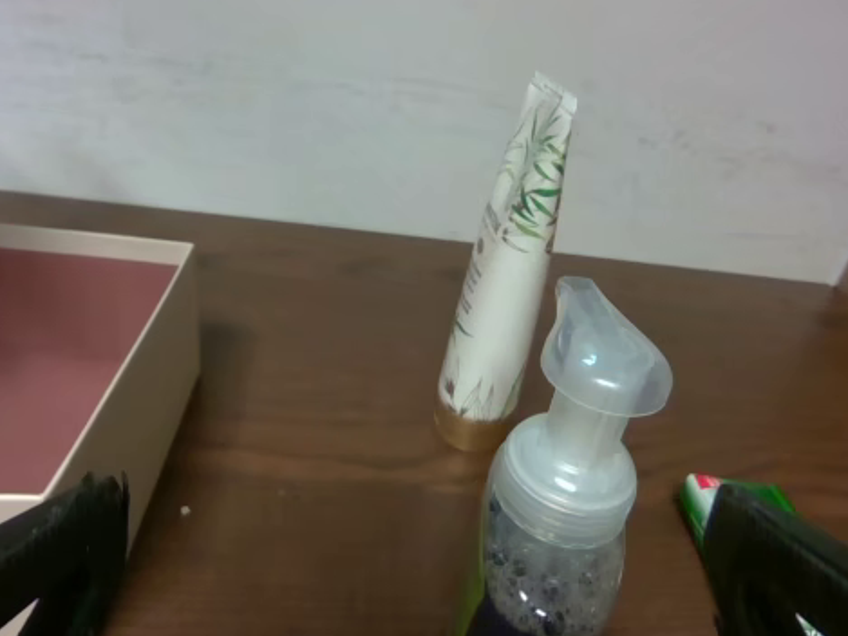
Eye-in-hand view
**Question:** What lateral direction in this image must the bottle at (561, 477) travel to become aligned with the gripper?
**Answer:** left

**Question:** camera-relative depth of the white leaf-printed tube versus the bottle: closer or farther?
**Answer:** farther

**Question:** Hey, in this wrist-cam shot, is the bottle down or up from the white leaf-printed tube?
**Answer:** down

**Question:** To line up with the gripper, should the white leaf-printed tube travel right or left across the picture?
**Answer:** left

